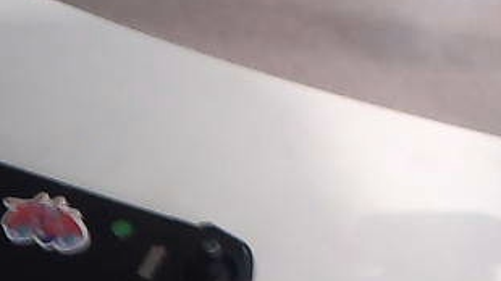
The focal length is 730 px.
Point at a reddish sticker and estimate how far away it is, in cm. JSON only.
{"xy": [42, 222], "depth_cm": 37.7}
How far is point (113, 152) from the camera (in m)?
0.46
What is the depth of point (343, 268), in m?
0.41
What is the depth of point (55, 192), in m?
0.39
